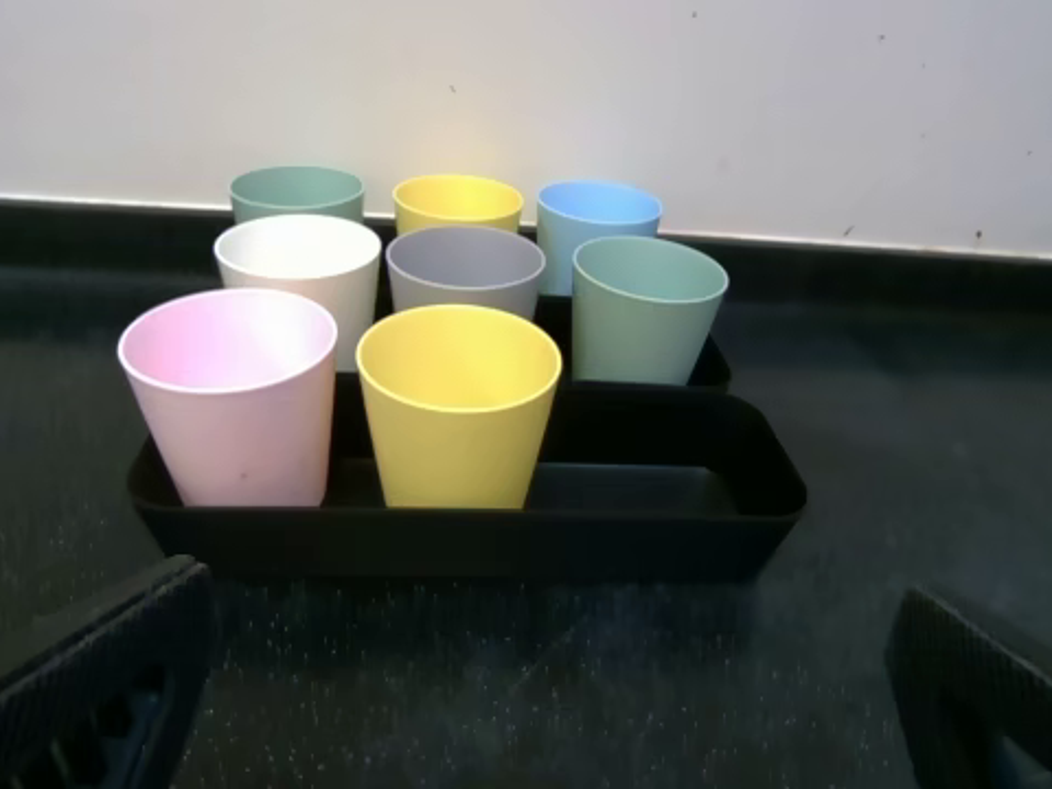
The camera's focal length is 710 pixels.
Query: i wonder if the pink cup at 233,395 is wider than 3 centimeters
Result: Yes
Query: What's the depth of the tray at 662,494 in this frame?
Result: It's about 33.2 centimeters away.
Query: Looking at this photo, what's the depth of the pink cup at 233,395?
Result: 22.8 centimeters, roughly.
